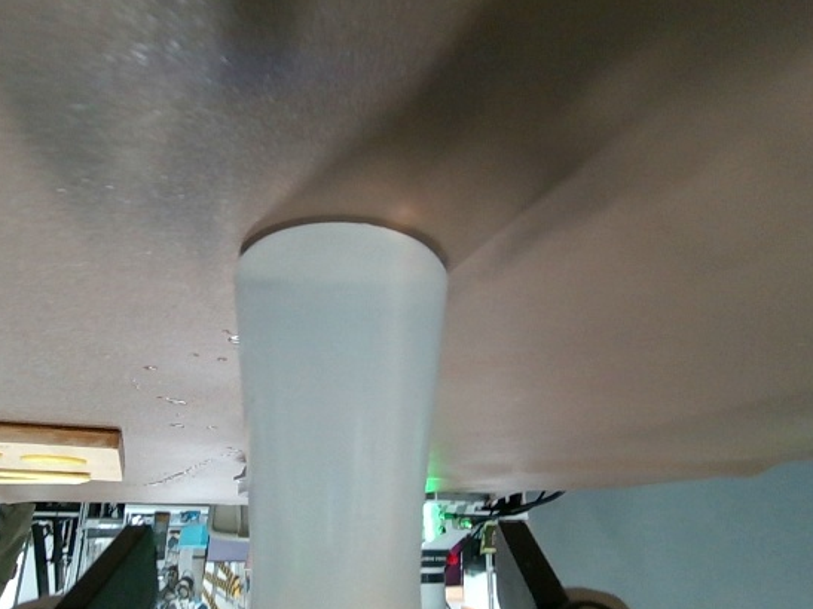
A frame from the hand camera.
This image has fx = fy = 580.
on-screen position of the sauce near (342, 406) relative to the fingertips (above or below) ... above
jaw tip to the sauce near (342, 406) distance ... 3.6 centimeters
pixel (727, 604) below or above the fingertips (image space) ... below
